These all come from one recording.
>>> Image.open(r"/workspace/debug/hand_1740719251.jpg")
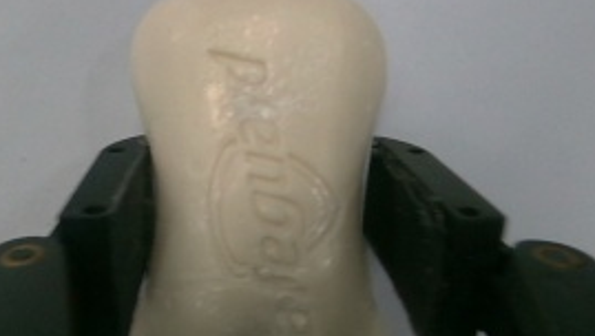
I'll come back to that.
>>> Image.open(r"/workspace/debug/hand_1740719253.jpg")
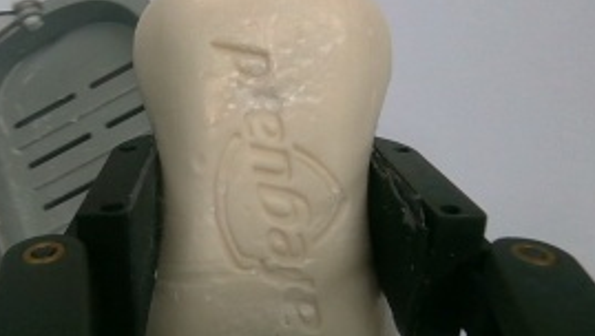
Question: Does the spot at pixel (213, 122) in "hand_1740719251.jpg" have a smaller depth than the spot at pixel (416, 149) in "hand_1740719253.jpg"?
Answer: Yes.

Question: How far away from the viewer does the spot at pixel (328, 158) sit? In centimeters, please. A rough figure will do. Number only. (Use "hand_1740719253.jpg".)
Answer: 10

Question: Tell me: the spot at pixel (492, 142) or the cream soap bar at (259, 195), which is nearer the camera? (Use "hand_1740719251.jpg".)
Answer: cream soap bar at (259, 195)

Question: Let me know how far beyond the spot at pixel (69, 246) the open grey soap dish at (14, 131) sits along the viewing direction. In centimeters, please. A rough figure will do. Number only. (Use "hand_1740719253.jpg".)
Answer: 9

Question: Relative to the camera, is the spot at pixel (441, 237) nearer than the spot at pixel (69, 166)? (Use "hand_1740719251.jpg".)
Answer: Yes.

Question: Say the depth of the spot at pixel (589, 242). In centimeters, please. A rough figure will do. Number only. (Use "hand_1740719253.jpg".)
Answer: 22

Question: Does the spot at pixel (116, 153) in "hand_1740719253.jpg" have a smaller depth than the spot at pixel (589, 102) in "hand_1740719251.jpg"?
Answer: Yes.

